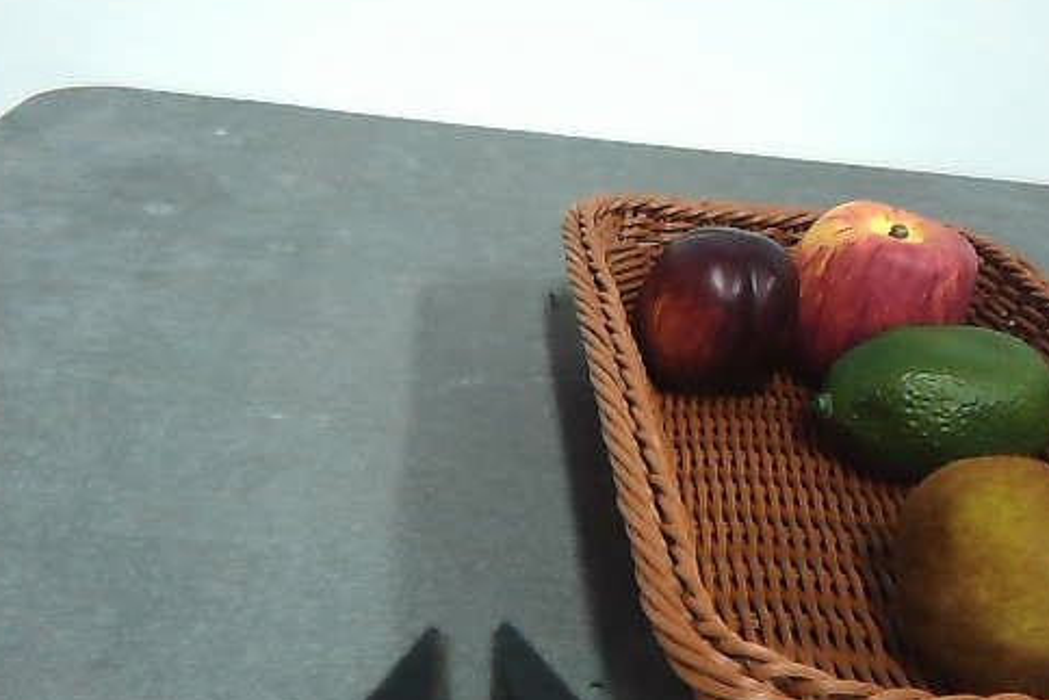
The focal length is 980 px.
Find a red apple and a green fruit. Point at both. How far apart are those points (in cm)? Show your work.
Red apple: at (881, 267), depth ~ 37.2 cm
Green fruit: at (920, 397), depth ~ 33.2 cm
Difference across the image ~ 5.0 cm
Depth difference = 37.2 - 33.2 = 4.0 cm
Distance = sqrt(difference across the image**2 + depth difference**2) = sqrt(5.0**2 + 4.0**2) = 6.4 cm
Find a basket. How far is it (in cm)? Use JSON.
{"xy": [761, 538], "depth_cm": 32.5}
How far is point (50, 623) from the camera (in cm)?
27.3
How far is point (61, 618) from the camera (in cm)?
27.5
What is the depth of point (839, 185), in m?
0.682
